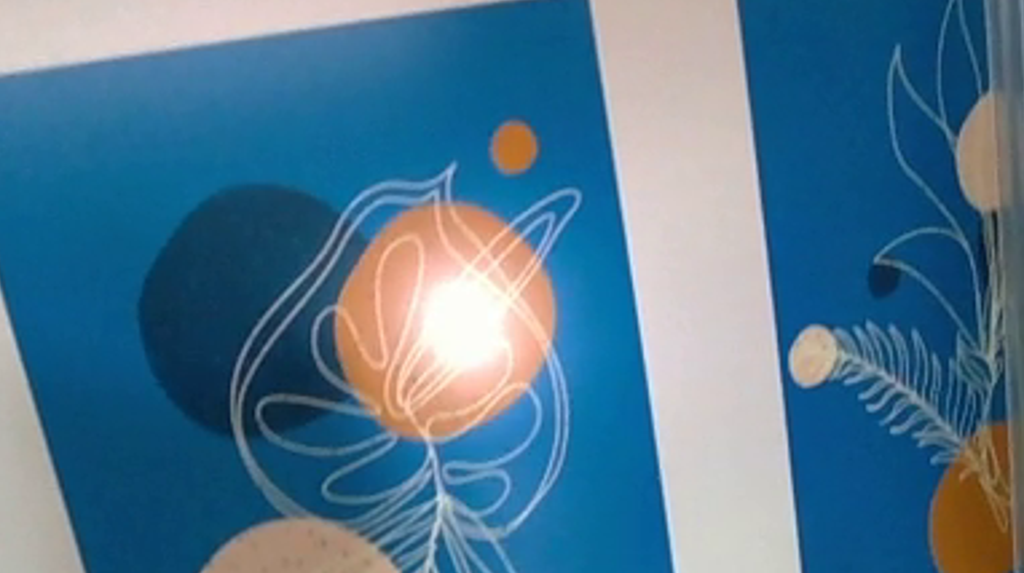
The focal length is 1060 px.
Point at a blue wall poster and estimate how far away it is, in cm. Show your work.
Position in the image: (312, 269)
Opposite edges: (55, 461), (641, 369)
Span in pixels = sqrt((641 - 55)**2 + (461 - 369)**2) = 593 px
True span ~ 40.9 cm
Distance = focal length * true span / span in pixels = 1060 * 40.9 / 593 = 73.1 cm
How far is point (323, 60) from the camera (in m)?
0.657
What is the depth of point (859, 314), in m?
0.874
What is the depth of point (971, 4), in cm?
87.1
